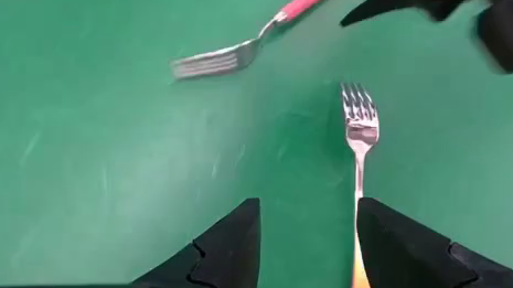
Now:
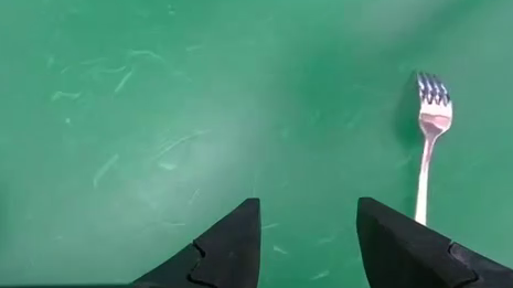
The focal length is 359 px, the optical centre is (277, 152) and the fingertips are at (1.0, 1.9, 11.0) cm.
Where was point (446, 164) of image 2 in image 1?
[380, 175]
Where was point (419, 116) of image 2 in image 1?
[347, 133]
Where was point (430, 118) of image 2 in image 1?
[358, 132]
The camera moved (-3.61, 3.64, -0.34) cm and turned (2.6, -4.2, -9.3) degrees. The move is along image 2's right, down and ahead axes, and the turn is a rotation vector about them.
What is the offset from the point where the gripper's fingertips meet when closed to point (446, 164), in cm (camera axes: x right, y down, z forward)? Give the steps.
Same point in image 1: (380, 175)
Lens distortion: small
Corrected for the turn = (380, 175) rotated by (-2.6, 4.2, 9.3) degrees = (403, 211)
Parallax in y = 211 − 164 = 47 px
Pixels from centre = 211 − 152 = 59 px
Depth = (focal length × move down − pixels from centre × move ahead) ÷ parallax = (359 × 3.64 − 59 × (-0.34)) ÷ 47 = (1306.76 − (-20.06)) ÷ 47 = 1326.82 ÷ 47 = 28.2 cm
Right of the camera = (x − centre x) × depth ÷ focal length = (446 − 277) × 28.2 ÷ 359 = 13.3 cm
Down from the camera = (y − centre y) × depth ÷ focal length = (164 − 152) × 28.2 ÷ 359 = 0.9 cm
Offset = (right, down, depth) − fingertips = (13.3, 0.9, 28.2) − (1.0, 1.9, 11.0) = (12.3, -1.0, 17.2) cm
Between the fingers? no
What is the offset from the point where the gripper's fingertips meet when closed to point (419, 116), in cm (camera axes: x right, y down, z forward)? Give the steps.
Same point in image 1: (347, 133)
Lens distortion: small
Corrected for the turn = (347, 133) rotated by (-2.6, 4.2, 9.3) degrees = (375, 163)
Parallax in y = 163 − 116 = 47 px
Pixels from centre = 163 − 152 = 11 px
Depth = (focal length × move down − pixels from centre × move ahead) ÷ parallax = (359 × 3.64 − 11 × (-0.34)) ÷ 47 = (1306.76 − (-3.74)) ÷ 47 = 1310.5 ÷ 47 = 27.9 cm
Right of the camera ≈ 11.2 cm
Down from the camera ≈ -2.8 cm
Offset = (right, down, depth) − fingertips = (11.2, -2.8, 27.9) − (1.0, 1.9, 11.0) = (10.2, -4.7, 16.9) cm
Between the fingers? no
